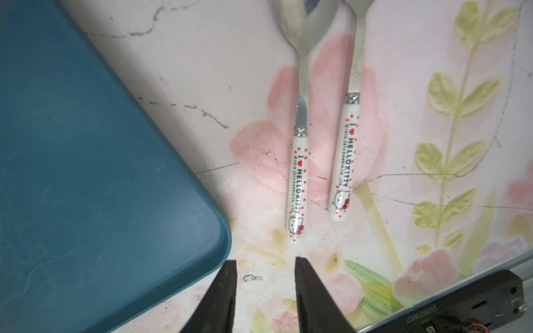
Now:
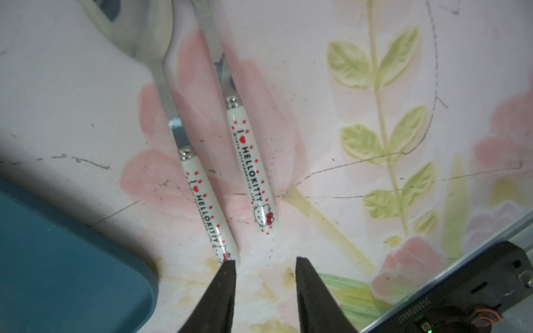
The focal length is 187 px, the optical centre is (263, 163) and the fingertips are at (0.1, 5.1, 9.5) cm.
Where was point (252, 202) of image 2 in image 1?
[338, 186]
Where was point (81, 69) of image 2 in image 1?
[241, 39]
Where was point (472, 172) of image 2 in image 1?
[501, 205]
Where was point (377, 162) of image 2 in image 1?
[435, 178]
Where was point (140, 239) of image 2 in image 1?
[226, 197]
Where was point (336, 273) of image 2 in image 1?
[371, 267]
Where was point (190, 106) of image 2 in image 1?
[313, 93]
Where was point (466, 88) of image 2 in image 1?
[518, 136]
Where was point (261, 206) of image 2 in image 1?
[344, 191]
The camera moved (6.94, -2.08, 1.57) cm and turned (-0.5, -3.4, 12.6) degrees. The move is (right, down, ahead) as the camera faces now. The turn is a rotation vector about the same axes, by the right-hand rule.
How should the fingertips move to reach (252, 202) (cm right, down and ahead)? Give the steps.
Match in image 1: (338, 186)
Lens distortion: small
Corrected for the turn = (338, 186) rotated by (0.5, 3.4, -12.6) degrees = (354, 166)
Parallax in x = 354 − 252 = 102 px
Pixels from centre = 354 − 263 = 91 px
Depth = (focal length × move right − pixels from centre × move ahead) ÷ parallax = (187 × 6.94 − 91 × 1.57) ÷ 102 = (1297.78 − 142.87) ÷ 102 = 1154.91 ÷ 102 = 11.3 cm
Right of the camera ≈ -0.7 cm
Down from the camera ≈ 2.2 cm
From the fingertips = (right, down, depth) − fingertips = (-0.7, 2.2, 11.3) − (0.1, 5.1, 9.5) = (-0.8, -2.9, 1.8) cm
Between the fingers? no
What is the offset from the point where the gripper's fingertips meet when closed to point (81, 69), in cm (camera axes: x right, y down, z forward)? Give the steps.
Match in image 1: (241, 39)
Lens distortion: small
Corrected for the turn = (241, 39) rotated by (0.5, 3.4, -12.6) degrees = (225, 44)
Parallax in x = 225 − 81 = 144 px
Pixels from centre = 225 − 263 = -38 px
Depth = (focal length × move right − pixels from centre × move ahead) ÷ parallax = (187 × 6.94 − (-38) × 1.57) ÷ 144 = (1297.78 − (-59.66)) ÷ 144 = 1357.44 ÷ 144 = 9.4 cm
Right of the camera ≈ -9.3 cm
Down from the camera ≈ -4.4 cm
From the fingertips = (right, down, depth) − fingertips = (-9.3, -4.4, 9.4) − (0.1, 5.1, 9.5) = (-9.4, -9.5, -0.1) cm
Between the fingers? no
